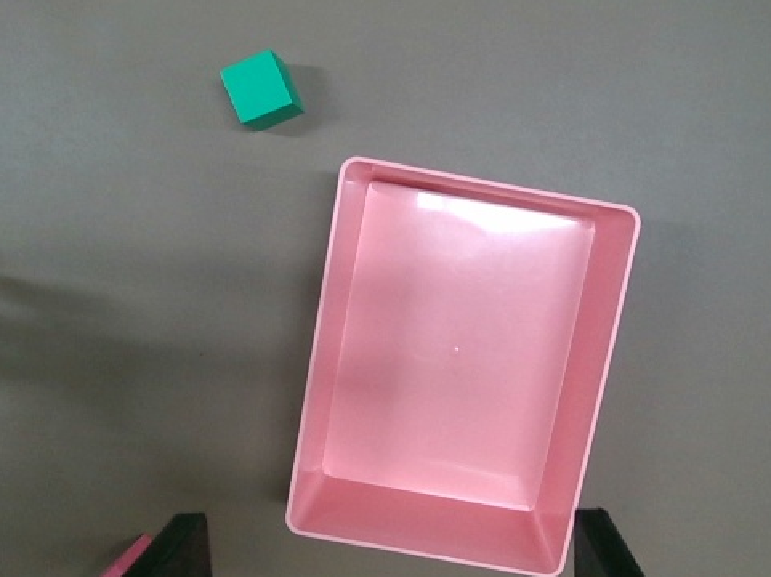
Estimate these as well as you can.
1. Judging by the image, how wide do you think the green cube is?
roughly 2.1 inches
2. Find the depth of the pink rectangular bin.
Maybe 23.7 inches.
